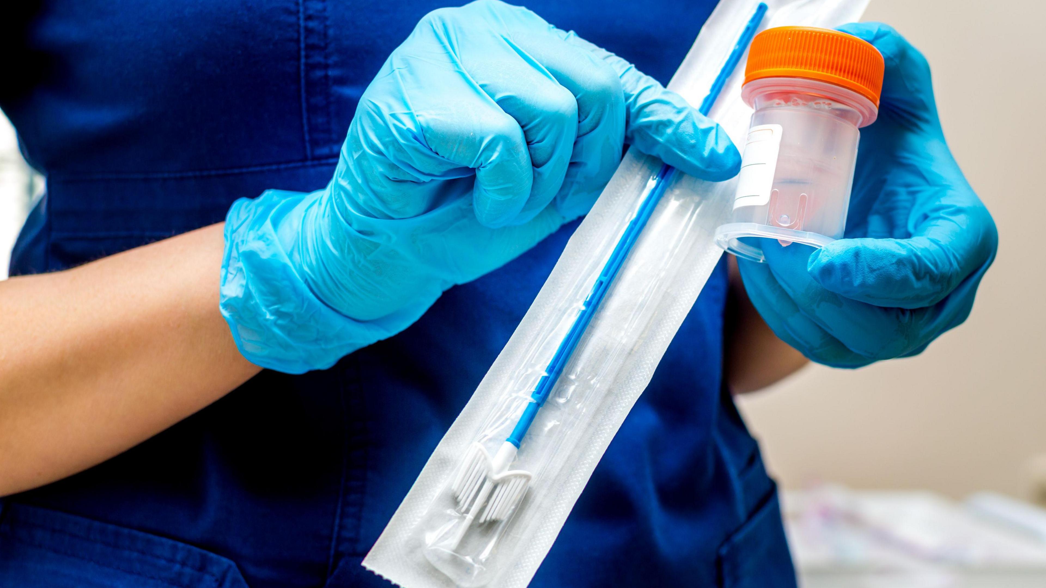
Give me the range from the camera to the blue nitrile glove at (886, 236). Measure in centimetres. Digits only.
32.6
Let me know the depth of the spot at (674, 245). Measure in centimetres. Digits only.
28.6
is the orange screw cap further away than 20 cm from cam
True or false?
true
What's the range from the camera to the spot at (57, 136), in centimetres? Digits only.
32.6
I'm wondering how far the blue nitrile glove at (886, 236) is from the spot at (788, 180). Measure in centimetres. Digits only.
9.8
For this image, determine the depth of the spot at (59, 305). Measure in centimetres. Digits only.
28.7
Please give distance of the spot at (674, 245) from the orange screw cap at (817, 59). Measure in centimetres. Digits only.
7.7
How far off is the spot at (57, 136) from the spot at (59, 305), in centimetres? Digits only.
8.1
